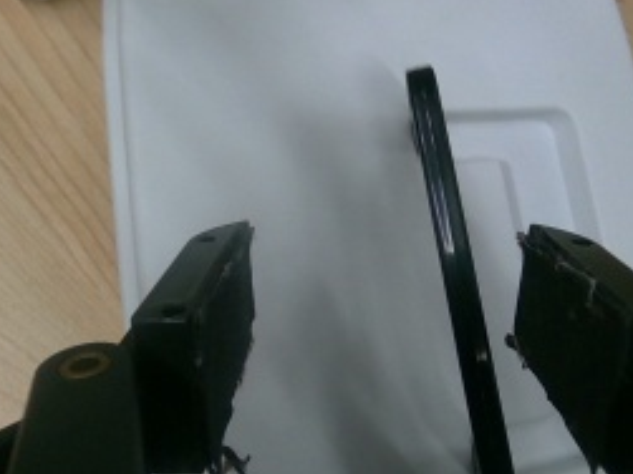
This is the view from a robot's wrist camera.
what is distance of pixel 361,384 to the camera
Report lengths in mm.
149 millimetres.

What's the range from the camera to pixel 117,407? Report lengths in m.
0.062 metres.

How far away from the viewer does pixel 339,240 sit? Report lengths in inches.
6.2 inches.

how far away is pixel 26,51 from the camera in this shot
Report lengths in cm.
17.1 centimetres.

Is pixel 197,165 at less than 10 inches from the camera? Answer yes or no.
Yes.

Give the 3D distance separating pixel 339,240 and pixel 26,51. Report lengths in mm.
113 millimetres.

